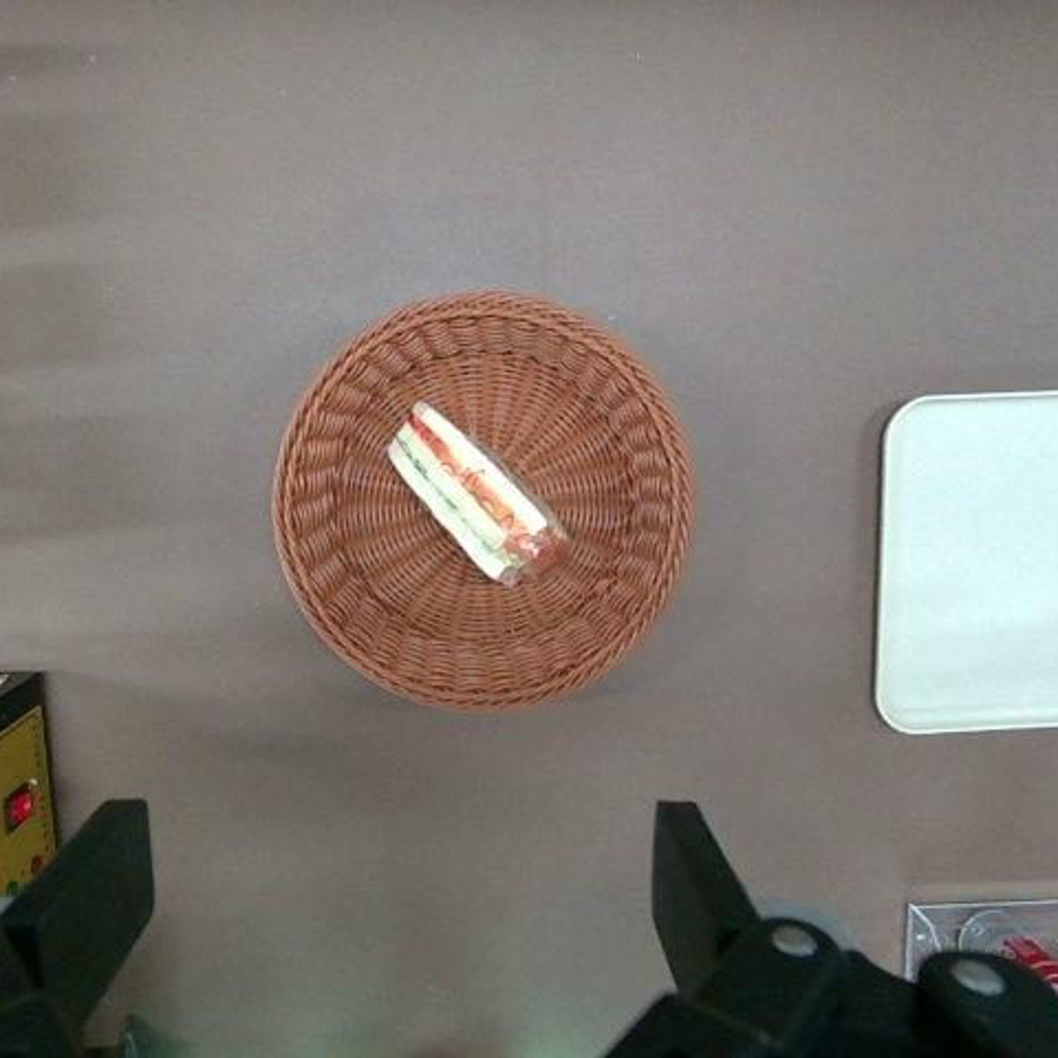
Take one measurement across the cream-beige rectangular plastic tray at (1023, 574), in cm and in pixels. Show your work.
Physical size ≈ 25.4 cm
Endpoints: (1023, 393), (1023, 726)
Size in pixels = 726 − 393 = 333 px
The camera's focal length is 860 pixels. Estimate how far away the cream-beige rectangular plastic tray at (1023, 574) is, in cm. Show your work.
Depth = focal length × physical size / size in pixels = 860 × 25.4 / 333 = 65.6 cm
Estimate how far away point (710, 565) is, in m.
0.63
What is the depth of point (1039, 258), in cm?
60.2
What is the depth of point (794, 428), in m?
0.62
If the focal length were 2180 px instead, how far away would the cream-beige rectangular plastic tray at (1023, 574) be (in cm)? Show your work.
Depth = focal length × physical size / size in pixels = 2180 × 25.4 / 333 = 166.3 cm
